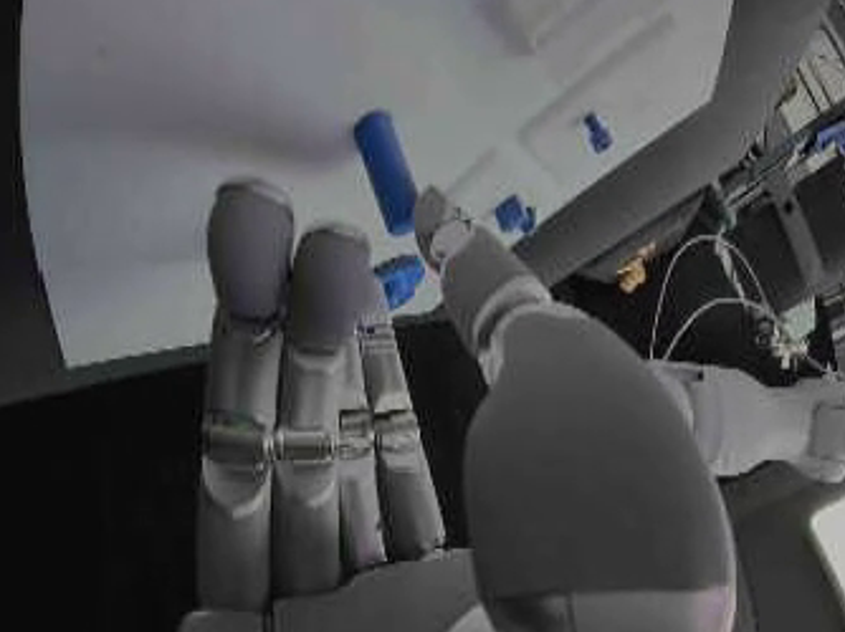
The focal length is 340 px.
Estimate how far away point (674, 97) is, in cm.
20.4
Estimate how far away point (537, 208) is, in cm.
30.2
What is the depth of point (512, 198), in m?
0.24
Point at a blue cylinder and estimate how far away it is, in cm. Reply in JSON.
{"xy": [385, 163], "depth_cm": 11.6}
